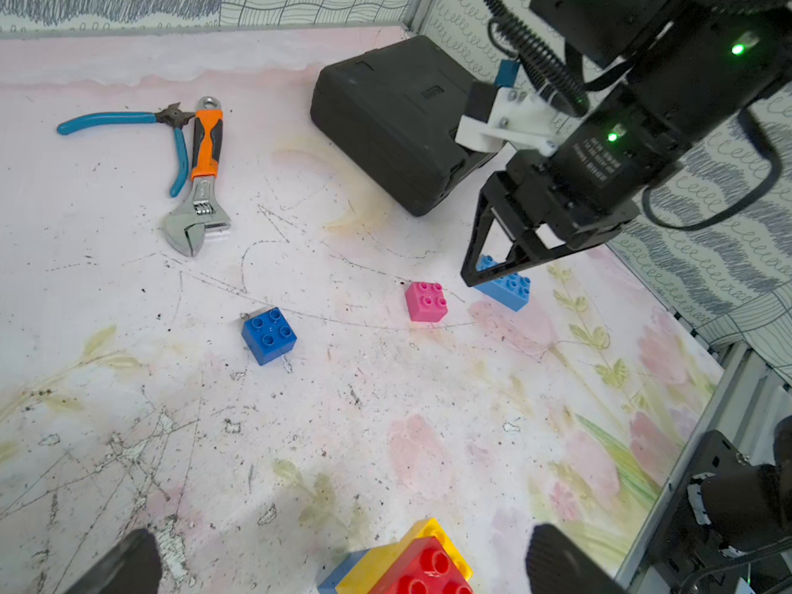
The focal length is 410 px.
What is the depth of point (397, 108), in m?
0.456
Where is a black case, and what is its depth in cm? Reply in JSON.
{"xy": [393, 118], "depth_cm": 44.5}
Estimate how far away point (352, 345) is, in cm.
36.5
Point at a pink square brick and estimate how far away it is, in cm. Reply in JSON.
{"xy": [426, 301], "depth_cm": 39.3}
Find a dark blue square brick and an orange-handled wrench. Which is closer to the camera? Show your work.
Dark blue square brick: at (269, 335), depth ≈ 31.7 cm
Orange-handled wrench: at (204, 150), depth ≈ 40.0 cm
Compare the depths: 31.7 < 40.0
Answer: dark blue square brick
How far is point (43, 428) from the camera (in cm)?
25.9
